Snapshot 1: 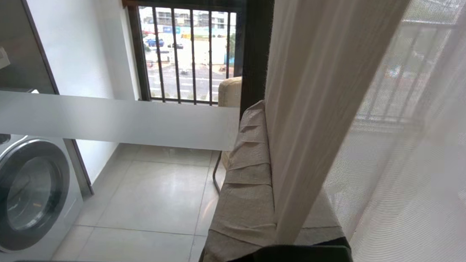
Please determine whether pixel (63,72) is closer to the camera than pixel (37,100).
Nope.
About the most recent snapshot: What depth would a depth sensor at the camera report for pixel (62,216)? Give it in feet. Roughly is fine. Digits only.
5
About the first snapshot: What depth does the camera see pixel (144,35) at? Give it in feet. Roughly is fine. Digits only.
6
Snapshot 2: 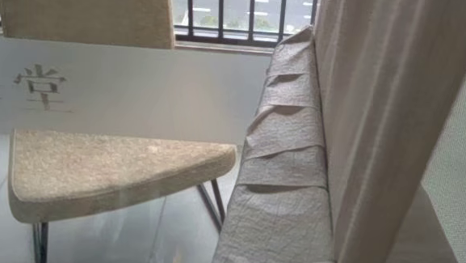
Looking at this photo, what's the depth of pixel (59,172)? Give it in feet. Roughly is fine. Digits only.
4
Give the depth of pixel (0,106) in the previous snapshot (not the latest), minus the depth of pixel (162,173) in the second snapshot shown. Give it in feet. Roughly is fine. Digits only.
-3
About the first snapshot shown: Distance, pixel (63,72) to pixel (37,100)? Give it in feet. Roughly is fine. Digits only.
4
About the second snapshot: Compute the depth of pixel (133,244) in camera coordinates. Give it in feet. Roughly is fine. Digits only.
5
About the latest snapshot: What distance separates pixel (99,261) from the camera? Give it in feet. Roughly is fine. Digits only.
5
